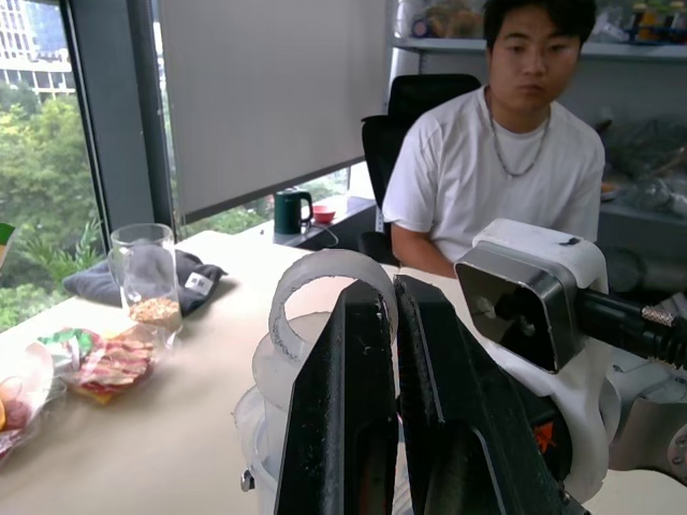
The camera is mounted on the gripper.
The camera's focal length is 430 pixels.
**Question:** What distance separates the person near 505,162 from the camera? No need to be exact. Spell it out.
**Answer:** ninety-one centimetres

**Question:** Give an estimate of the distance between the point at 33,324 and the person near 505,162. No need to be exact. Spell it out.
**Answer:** eighty-eight centimetres

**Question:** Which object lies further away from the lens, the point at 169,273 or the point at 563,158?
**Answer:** the point at 563,158

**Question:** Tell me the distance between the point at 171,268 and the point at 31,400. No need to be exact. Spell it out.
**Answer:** sixteen centimetres

